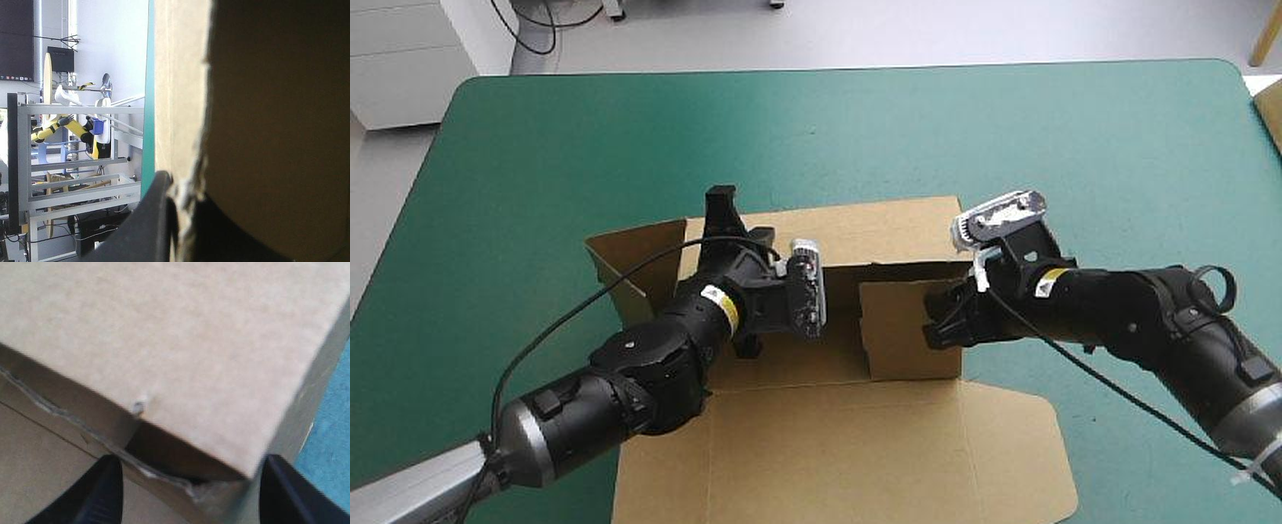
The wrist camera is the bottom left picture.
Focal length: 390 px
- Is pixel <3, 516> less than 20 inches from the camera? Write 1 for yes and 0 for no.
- 1
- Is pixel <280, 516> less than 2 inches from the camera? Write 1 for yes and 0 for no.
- 0
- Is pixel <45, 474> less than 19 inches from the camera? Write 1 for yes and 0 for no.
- 1
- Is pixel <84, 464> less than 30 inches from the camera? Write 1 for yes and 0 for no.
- 1
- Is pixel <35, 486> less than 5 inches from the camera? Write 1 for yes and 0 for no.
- 0
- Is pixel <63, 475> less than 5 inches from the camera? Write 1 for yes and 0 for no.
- 0
